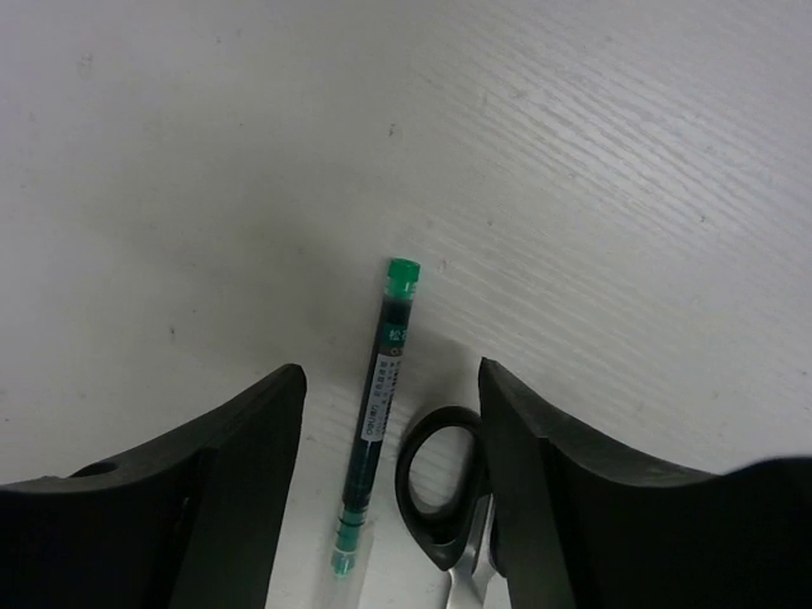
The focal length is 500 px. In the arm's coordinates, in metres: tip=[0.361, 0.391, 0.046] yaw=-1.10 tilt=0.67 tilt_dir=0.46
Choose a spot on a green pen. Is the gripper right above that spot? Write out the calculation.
Green pen: pixel (378, 406)
Going straight down, the gripper lands at: (391, 364)
Offset right in the image ≈ -0.005 m
Offset up in the image ≈ -0.014 m
Image right, in the arm's axes = (cos(yaw), sin(yaw)) = (cos(-1.10), sin(-1.10)) = (0.454, -0.891)
Image up, in the arm's axes = (-sin(yaw), cos(yaw)) = (0.891, 0.454)
Move = offset right × image right + offset up × image up = -0.005 × (0.454, -0.891) + (-0.014) × (0.891, 0.454) = (-0.015, -0.002) m
Goal = tip + move = (0.361, 0.391) + (-0.015, -0.002) = (0.346, 0.389) m
Distance to move = √((-0.015)² + (-0.002)²) = 0.015 m
Lined up (within 0.02 m)? 0.015 < 0.02, so yes
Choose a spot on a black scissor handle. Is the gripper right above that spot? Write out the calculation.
Black scissor handle: pixel (444, 489)
Going straight down, the gripper lands at: (391, 364)
Offset right in the image ≈ 0.017 m
Offset up in the image ≈ -0.049 m
Image right, in the arm's axes = (cos(yaw), sin(yaw)) = (cos(-1.10), sin(-1.10)) = (0.454, -0.891)
Image up, in the arm's axes = (-sin(yaw), cos(yaw)) = (0.891, 0.454)
Move = offset right × image right + offset up × image up = 0.017 × (0.454, -0.891) + (-0.049) × (0.891, 0.454) = (-0.036, -0.037) m
Goal = tip + move = (0.361, 0.391) + (-0.036, -0.037) = (0.325, 0.354) m
Distance to move = √((-0.036)² + (-0.037)²) = 0.052 m
Lined up (within 0.02 m)? 0.052 ≥ 0.02, so no
